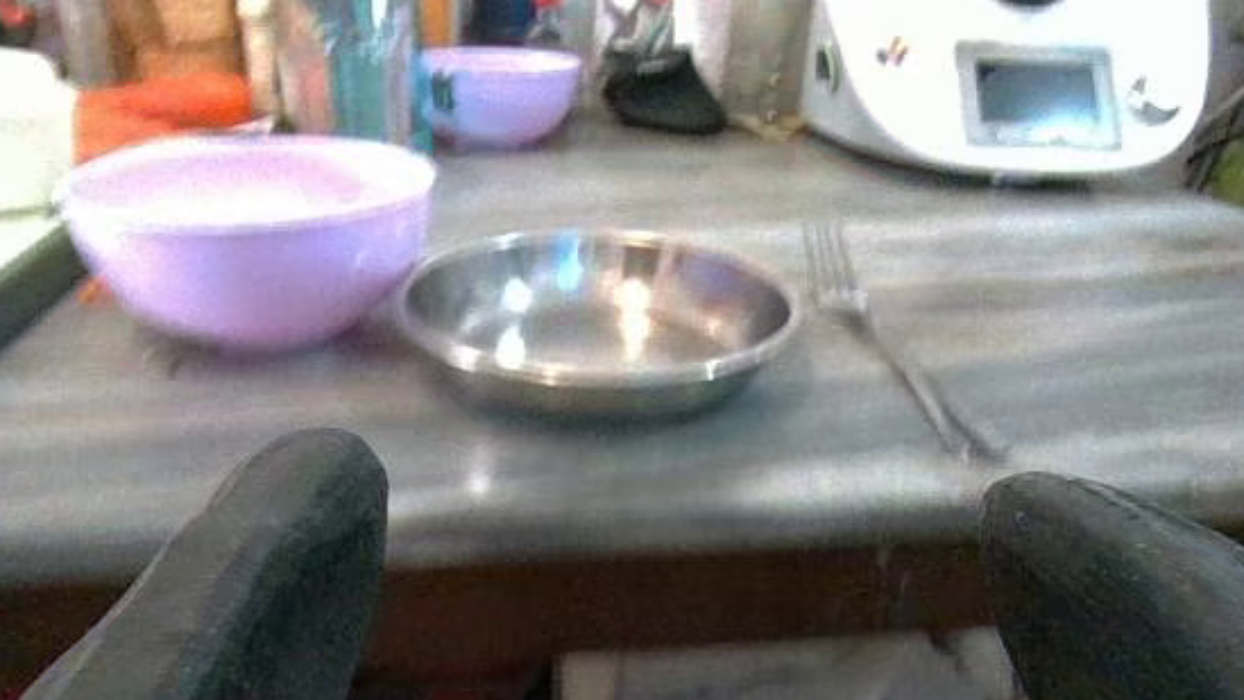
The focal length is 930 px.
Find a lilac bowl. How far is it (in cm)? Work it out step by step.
Pixel: (245, 232)
Opposite edges: (75, 243), (424, 243)
Apparent size = 424 - 75 = 349 px
Physical size ~ 12.5 cm
Distance from the camera = focal length * physical size / apparent size = 930 * 12.5 / 349 = 33.3 cm
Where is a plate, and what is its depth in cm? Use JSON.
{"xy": [594, 318], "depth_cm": 40.4}
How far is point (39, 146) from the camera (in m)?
0.440
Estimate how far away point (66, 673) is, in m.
0.061
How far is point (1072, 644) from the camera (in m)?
0.083
